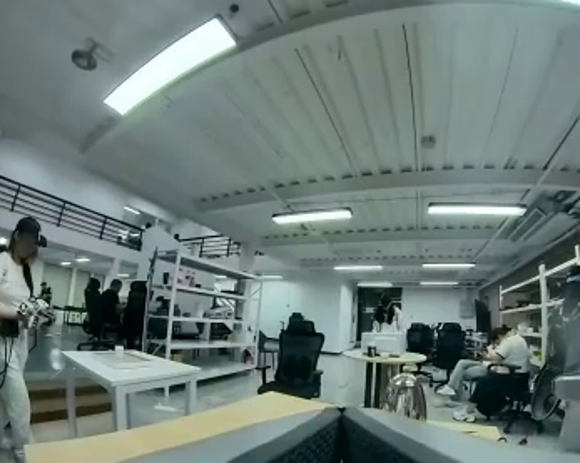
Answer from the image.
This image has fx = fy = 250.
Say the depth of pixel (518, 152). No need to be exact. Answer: Maybe 190 cm.
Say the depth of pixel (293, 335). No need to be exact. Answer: Maybe 246 cm.
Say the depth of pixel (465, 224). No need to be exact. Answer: Maybe 358 cm.
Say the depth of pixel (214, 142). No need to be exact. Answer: Maybe 266 cm.
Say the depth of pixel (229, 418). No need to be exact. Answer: Maybe 70 cm.
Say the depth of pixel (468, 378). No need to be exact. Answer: Maybe 226 cm.
